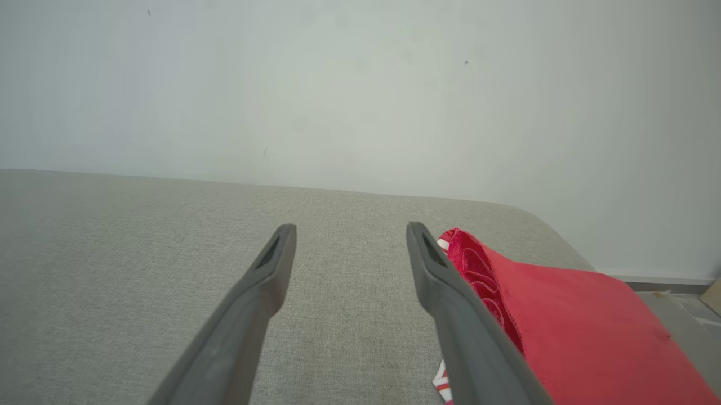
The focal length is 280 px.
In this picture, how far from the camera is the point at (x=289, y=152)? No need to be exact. approx. 577 millimetres
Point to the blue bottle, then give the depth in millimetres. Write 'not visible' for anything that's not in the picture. not visible
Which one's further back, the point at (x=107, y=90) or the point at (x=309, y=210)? the point at (x=107, y=90)
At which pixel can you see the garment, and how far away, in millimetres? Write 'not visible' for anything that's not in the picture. (x=575, y=327), 197 millimetres
